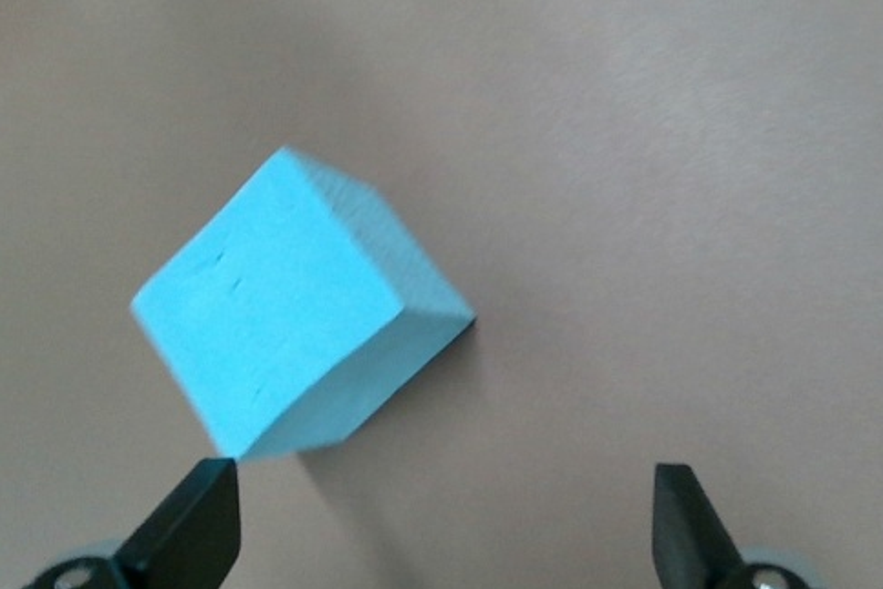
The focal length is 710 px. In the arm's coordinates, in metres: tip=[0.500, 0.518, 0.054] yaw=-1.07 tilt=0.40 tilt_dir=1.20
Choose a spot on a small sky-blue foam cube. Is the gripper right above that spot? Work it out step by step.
Small sky-blue foam cube: at (298, 310)
Where the gripper would land: (517, 444)
Offset right in the image ≈ -0.045 m
Offset up in the image ≈ 0.041 m
Image right, in the arm's axes = (cos(yaw), sin(yaw)) = (cos(-1.07), sin(-1.07)) = (0.480, -0.877)
Image up, in the arm's axes = (-sin(yaw), cos(yaw)) = (0.877, 0.480)
Move = offset right × image right + offset up × image up = -0.045 × (0.480, -0.877) + 0.041 × (0.877, 0.480) = (0.014, 0.059) m
Goal = tip + move = (0.500, 0.518) + (0.014, 0.059) = (0.514, 0.577) m
Distance to move = √(0.014² + 0.059²) = 0.061 m
Lined up (within 0.02 m)? 0.061 ≥ 0.02, so no
